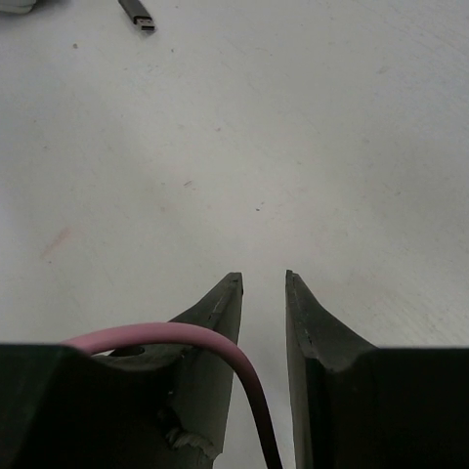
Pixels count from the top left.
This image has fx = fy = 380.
Q: Looking down the gripper's axis, how far ahead of the tips is the small dark stick at [137, 15]? In meters, please.
A: 0.262
Q: How far do the fingertips need to slide left or right to match up with the small dark stick at [137, 15]? In meters, please. Count right as positive.
A: -0.113
